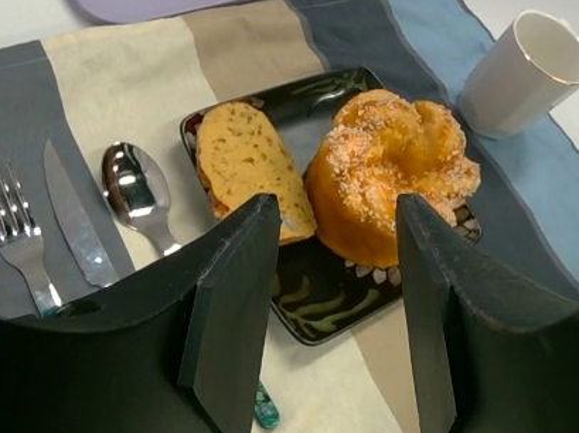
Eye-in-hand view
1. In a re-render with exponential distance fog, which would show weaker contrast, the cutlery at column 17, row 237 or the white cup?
The white cup.
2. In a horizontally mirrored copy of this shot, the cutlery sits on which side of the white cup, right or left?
Right.
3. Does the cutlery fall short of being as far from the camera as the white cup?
Yes.
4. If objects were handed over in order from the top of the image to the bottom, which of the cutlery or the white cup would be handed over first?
The white cup.
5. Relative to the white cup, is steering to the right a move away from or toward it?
Toward.
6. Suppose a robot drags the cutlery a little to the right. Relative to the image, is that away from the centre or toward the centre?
Toward the centre.
